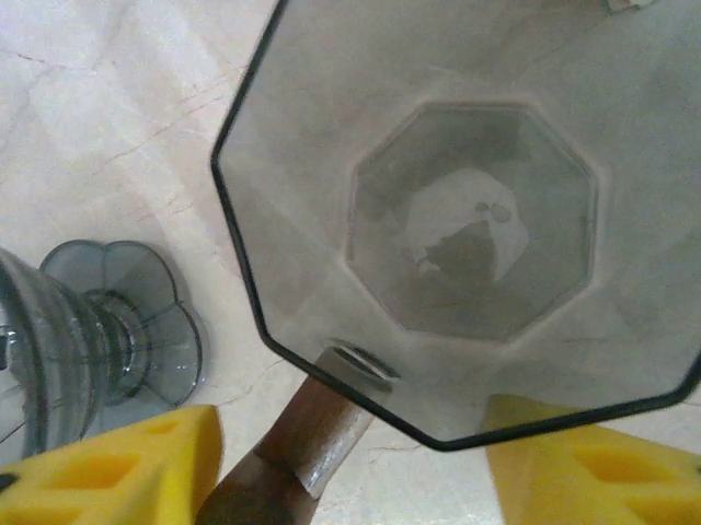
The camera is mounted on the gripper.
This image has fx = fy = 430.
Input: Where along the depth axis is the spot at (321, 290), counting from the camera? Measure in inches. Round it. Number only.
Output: 7
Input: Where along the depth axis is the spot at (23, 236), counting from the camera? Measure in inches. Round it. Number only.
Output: 8
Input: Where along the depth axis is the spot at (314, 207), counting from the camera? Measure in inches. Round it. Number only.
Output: 7
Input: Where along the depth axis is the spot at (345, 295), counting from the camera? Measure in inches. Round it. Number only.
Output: 6
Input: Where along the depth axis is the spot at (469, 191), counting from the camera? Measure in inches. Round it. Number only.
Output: 6
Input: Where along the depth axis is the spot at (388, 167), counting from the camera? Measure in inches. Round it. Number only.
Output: 6
